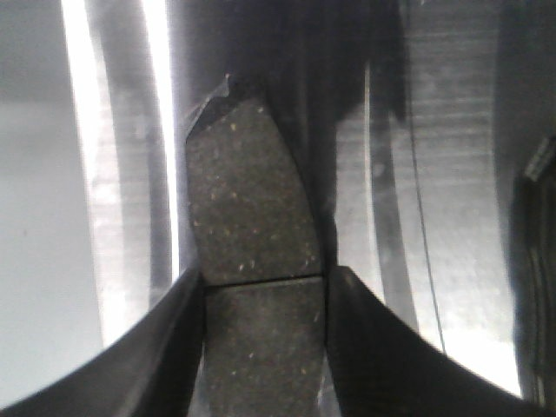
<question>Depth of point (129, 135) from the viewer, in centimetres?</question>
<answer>Relative to the camera, point (129, 135) sits at a depth of 12.6 cm.</answer>
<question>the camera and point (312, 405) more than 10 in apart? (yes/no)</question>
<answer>no</answer>
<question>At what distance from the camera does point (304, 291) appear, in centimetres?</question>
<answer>The depth of point (304, 291) is 11.9 cm.</answer>
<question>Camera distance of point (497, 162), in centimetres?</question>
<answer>From the viewpoint of this photo, point (497, 162) is 13.0 cm away.</answer>
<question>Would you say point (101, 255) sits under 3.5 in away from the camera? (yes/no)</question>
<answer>no</answer>
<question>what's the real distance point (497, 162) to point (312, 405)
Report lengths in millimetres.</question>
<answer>Straight-line distance, point (497, 162) to point (312, 405): 90 mm.</answer>
